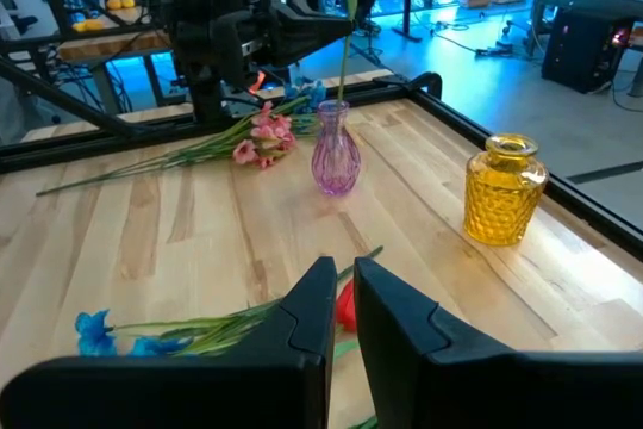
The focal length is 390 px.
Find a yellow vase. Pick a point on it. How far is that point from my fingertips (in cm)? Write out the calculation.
Where the fingertips would meet: at (352, 276), depth ~ 10.9 cm
Yellow vase: at (509, 176), depth ~ 35.0 cm
Ahead = object depth - fingertip depth = 35.0 - 10.9 = 24.1 cm
Right of the fingertips ~ 16.6 cm
Down from the fingertips ~ -4.9 cm
Total distance = sqrt(ahead**2 + right**2 + down**2) = sqrt(24.1**2 + 16.6**2 + (-4.9)**2) = 29.7 cm
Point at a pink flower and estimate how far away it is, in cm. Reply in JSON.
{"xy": [243, 154], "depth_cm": 55.4}
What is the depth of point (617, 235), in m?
0.376
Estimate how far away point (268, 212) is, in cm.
47.1
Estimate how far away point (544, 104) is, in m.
2.675
